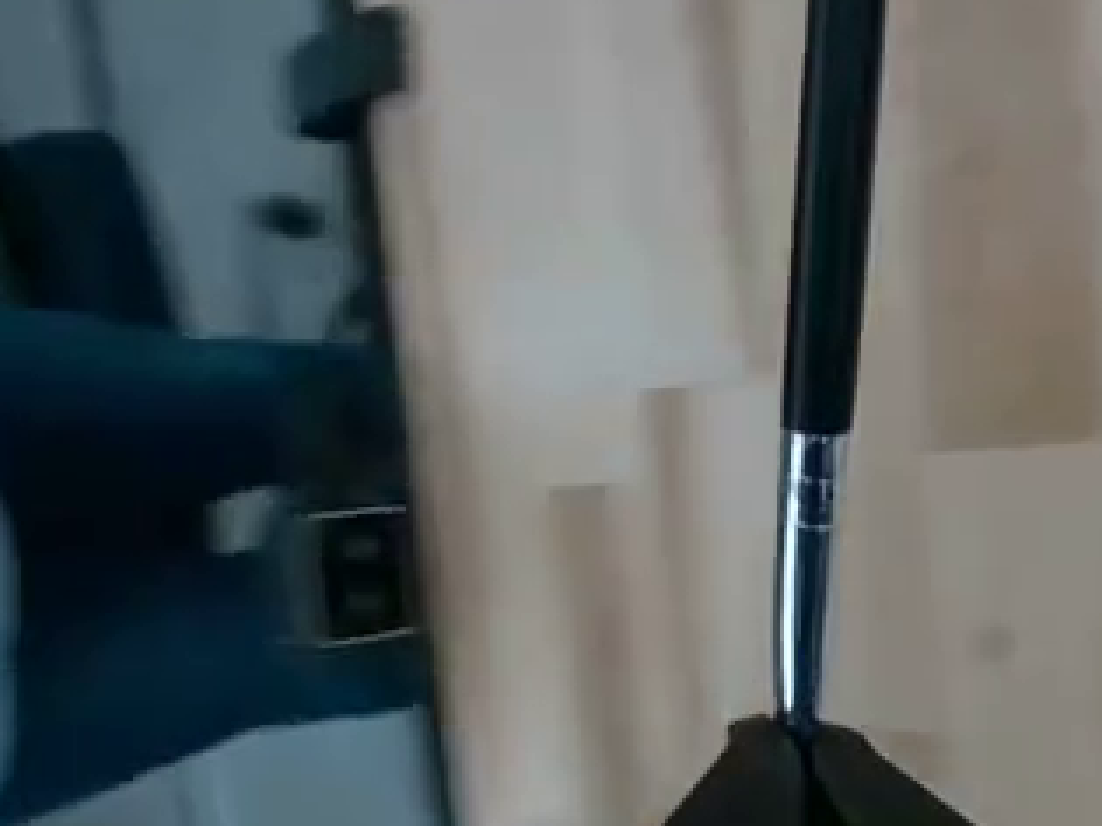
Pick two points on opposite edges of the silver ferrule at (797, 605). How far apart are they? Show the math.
Physical size: about 2.6 cm
Edge pixels: (786, 718), (816, 436)
Size in the image = sqrt((816 - 786)^2 + (718 - 436)^2) = 284 px
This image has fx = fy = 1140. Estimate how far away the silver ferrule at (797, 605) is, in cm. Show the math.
Depth = focal length * physical size / size in the image = 1140 * 2.6 / 284 = 10.4 cm
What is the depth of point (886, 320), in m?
0.295
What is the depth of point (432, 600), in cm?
39.8
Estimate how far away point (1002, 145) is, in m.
0.272
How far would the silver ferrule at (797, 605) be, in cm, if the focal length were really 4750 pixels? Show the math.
Depth = focal length * physical size / size in the image = 4750 * 2.6 / 284 = 43.5 cm
